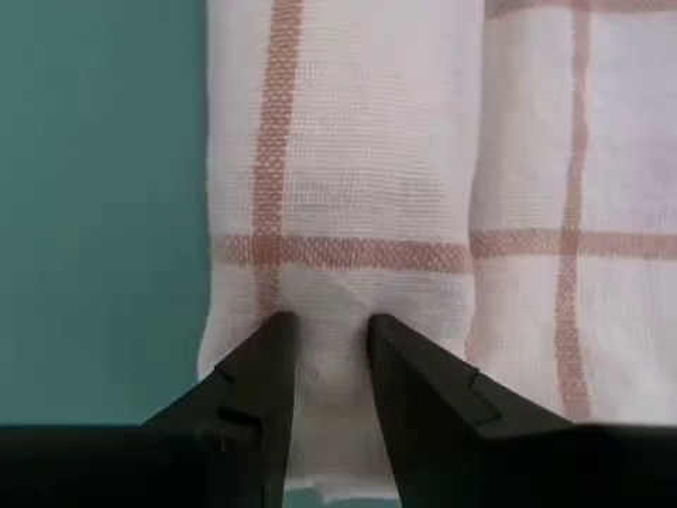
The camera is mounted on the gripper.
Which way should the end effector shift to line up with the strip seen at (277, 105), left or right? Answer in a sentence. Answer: To grasp the strip seen at (277, 105), the jaws have to slide left.
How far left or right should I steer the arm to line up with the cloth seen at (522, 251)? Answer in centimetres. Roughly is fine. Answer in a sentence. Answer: The side-to-side move that centers the gripper on the cloth seen at (522, 251) is 5 centimetres right.
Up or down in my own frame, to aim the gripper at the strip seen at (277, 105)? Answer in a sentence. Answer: In the gripper frame, pointing straight at the strip seen at (277, 105) requires the gripper to move up.
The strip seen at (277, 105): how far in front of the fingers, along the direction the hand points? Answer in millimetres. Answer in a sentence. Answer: The forward distance from the fingertips along the approach axis to the strip seen at (277, 105) is 16 millimetres.
